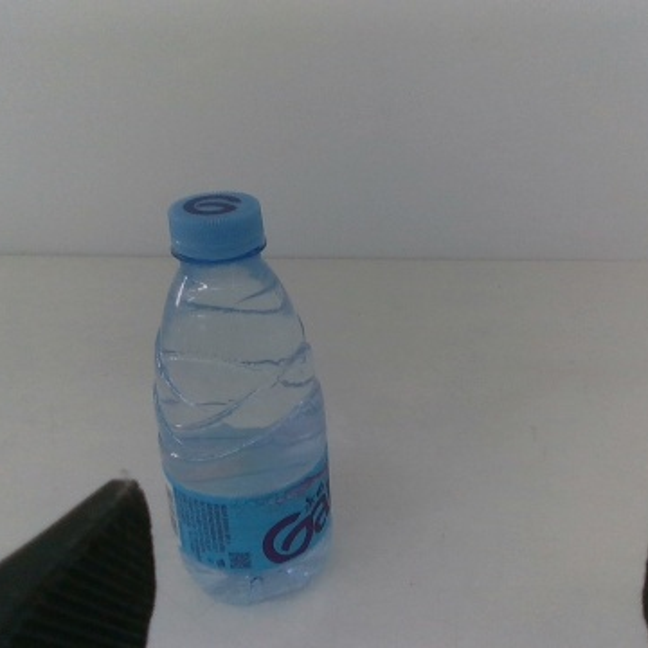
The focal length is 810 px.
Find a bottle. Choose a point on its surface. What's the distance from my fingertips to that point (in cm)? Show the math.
Where the fingertips would meet: at (396, 547), depth ≈ 11.9 cm
Bottle: at (242, 414), depth ≈ 28.7 cm
Forward = object depth - fingertip depth = 28.7 - 11.9 = 16.8 cm
Right of the fingertips ≈ -4.4 cm
Down from the fingertips ≈ -0.1 cm
Distance = sqrt(forward^2 + right^2 + down^2) = sqrt(16.8^2 + (-4.4)^2 + (-0.1)^2) = 17.4 cm
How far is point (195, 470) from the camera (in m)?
0.295
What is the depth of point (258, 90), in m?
0.591
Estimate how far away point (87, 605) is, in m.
0.095
